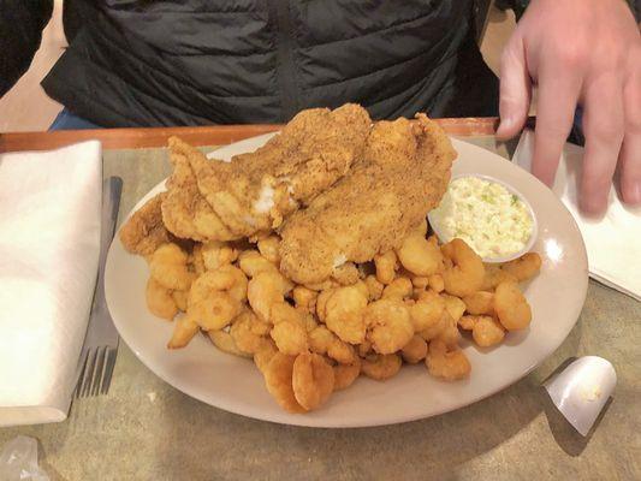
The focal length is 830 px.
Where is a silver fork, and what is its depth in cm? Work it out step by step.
Location: (99, 316)
Edges: (94, 393), (113, 177)
Span in the image = √((113 - 94)² + (393 - 177)²) = 217 px
Physical span ≈ 14.2 cm
Depth = focal length × physical span / span in the image = 830 × 14.2 / 217 = 54.3 cm
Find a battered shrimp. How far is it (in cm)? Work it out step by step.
Location: (282, 381)
Edges: (274, 354), (290, 411)
Span in the image = √((290 - 274)² + (411 - 354)²) = 59 px
Physical span ≈ 3.3 cm
Depth = focal length × physical span / span in the image = 830 × 3.3 / 59 = 46.4 cm
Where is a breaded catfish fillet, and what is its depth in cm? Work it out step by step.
Location: (283, 170)
Edges: (170, 227), (369, 122)
Span in the image = √((369 - 170)² + (227 - 122)²) = 225 px
Physical span ≈ 13.7 cm
Depth = focal length × physical span / span in the image = 830 × 13.7 / 225 = 50.5 cm
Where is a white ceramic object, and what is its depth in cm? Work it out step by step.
Location: (411, 380)
Edges: (141, 358), (585, 294)
Span in the image = √((585 - 141)² + (358 - 294)²) = 449 px
Physical span ≈ 26.7 cm
Depth = focal length × physical span / span in the image = 830 × 26.7 / 449 = 49.4 cm
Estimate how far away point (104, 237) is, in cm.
60.3
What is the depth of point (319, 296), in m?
0.50
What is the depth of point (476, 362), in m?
0.49
